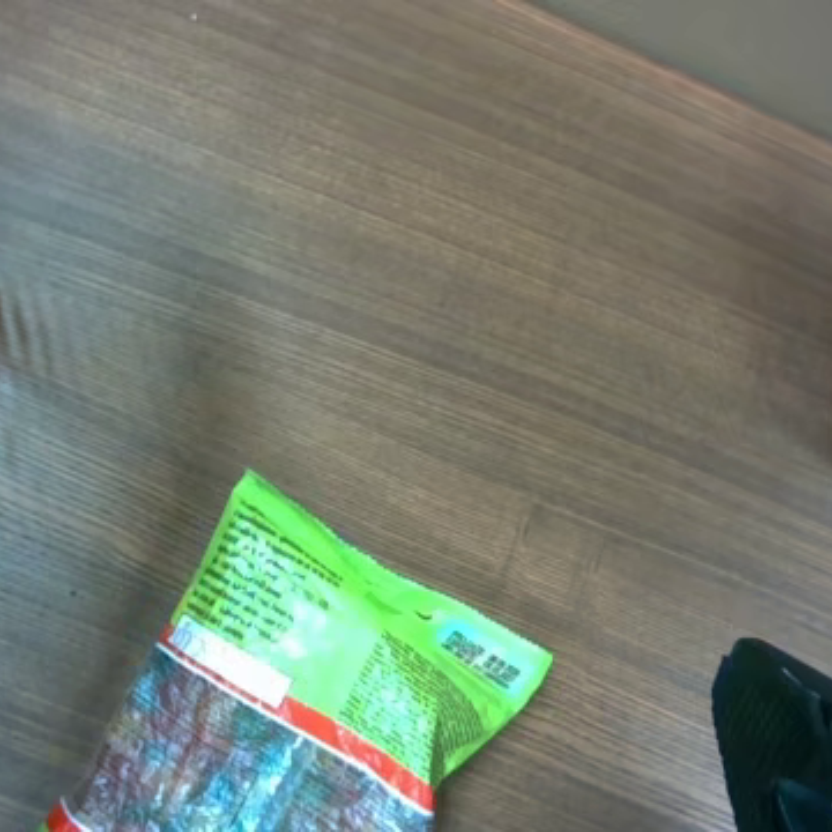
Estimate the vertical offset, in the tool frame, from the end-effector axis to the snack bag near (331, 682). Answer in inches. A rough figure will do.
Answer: down: 5
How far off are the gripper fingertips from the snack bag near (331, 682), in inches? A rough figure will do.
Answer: 7
